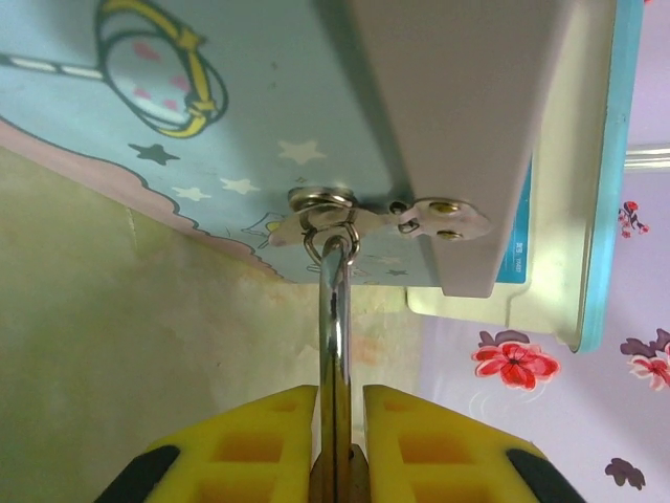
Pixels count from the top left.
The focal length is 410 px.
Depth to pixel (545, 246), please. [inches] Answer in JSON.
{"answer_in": 14.6}
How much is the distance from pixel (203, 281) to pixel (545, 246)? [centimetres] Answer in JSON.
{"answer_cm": 34.5}
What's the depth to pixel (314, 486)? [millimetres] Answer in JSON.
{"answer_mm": 72}
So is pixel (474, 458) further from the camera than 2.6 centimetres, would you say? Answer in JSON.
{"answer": true}
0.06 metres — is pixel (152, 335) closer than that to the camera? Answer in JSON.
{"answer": false}
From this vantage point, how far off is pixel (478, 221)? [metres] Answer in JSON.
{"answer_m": 0.077}
